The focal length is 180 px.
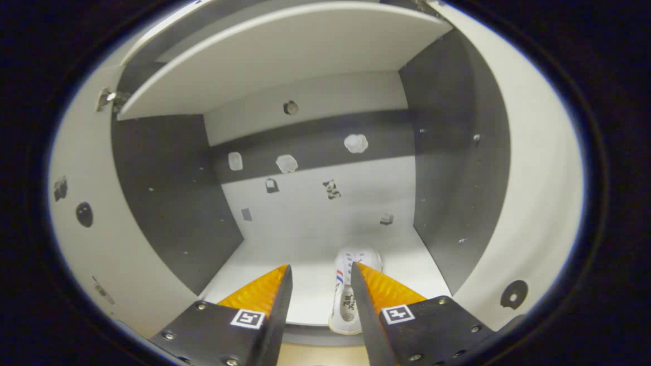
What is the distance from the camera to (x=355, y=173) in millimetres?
413

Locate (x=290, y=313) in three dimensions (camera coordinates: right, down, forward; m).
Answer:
(-0.060, 0.268, 0.238)

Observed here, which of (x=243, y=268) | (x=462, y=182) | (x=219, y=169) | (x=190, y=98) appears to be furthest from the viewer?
(x=219, y=169)

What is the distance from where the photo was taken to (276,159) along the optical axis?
1.361 ft

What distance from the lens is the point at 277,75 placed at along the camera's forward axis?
290 mm

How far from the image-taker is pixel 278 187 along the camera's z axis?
17.19 inches

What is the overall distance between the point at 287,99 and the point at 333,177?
9.32 inches

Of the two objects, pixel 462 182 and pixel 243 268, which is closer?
pixel 462 182

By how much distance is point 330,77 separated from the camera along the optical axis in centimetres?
34.7

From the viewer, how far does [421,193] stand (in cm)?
37.5

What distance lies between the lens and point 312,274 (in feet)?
1.112

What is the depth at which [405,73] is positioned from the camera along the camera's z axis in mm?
288

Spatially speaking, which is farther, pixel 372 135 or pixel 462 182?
pixel 372 135

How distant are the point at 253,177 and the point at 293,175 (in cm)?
10.7

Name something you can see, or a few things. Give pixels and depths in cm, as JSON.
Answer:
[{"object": "open shoe cabinet", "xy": [462, 171], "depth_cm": 20.2}]

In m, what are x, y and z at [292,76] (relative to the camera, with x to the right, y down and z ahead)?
(-0.067, -0.258, 0.314)

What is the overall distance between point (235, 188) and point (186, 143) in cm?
19.6

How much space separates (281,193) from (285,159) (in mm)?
99
